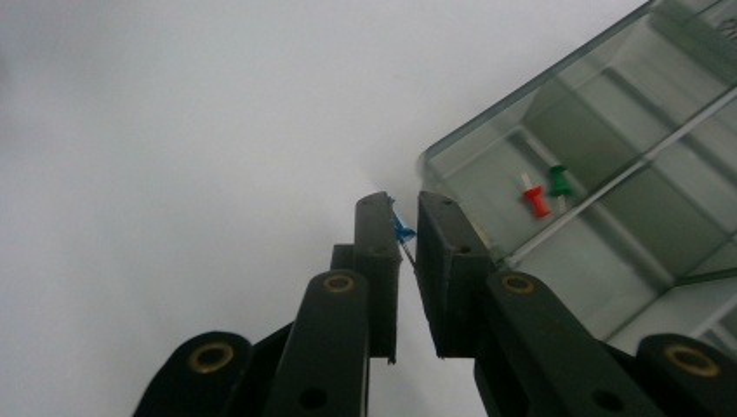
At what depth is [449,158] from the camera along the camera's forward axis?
0.158 meters

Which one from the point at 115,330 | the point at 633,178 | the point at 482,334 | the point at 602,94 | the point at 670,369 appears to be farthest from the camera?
the point at 602,94

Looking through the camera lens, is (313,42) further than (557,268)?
Yes

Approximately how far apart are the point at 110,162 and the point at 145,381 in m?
0.109

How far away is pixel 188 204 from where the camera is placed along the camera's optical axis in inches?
7.14

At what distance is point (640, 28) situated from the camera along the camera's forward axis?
17.4cm

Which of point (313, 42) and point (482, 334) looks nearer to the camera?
point (482, 334)

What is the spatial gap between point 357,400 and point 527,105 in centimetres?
15.3

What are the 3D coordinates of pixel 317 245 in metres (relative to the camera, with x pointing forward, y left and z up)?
(0.171, 0.023, -0.016)

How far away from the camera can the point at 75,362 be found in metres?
0.161

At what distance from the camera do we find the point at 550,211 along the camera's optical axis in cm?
16.8

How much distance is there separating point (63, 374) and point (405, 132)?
186 mm

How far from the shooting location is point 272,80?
20.1 cm

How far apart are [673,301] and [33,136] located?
308mm

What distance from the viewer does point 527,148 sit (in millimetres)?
180

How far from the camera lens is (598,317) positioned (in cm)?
15.4

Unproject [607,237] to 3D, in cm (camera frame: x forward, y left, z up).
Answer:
(16.4, -10.5, -1.2)

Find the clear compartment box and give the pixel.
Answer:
(607, 174)
